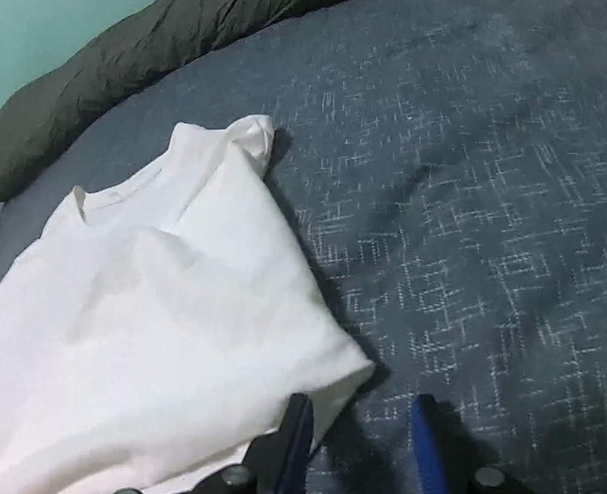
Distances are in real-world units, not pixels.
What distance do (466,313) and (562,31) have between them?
12.62 inches

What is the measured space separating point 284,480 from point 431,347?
0.080 m

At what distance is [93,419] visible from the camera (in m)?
0.160

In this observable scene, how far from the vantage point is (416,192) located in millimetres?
182

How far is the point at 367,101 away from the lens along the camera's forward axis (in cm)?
27.2

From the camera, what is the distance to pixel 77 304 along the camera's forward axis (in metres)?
0.253

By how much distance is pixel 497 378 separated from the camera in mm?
110

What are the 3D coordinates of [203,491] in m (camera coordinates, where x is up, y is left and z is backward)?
(-0.050, 0.023, -0.065)

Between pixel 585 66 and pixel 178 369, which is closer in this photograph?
pixel 178 369

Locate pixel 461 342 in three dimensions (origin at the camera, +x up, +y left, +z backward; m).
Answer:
(-0.034, -0.057, -0.124)

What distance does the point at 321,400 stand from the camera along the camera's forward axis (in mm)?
123

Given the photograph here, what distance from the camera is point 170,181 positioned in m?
0.308

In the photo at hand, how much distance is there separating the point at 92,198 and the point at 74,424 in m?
0.300

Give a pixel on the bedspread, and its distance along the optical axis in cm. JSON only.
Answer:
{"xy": [576, 210], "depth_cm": 13.4}

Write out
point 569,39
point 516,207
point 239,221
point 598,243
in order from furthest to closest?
point 569,39
point 239,221
point 516,207
point 598,243

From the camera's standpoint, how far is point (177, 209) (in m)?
0.257

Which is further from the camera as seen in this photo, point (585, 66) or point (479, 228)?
point (585, 66)

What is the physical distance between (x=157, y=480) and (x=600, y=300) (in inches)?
7.69
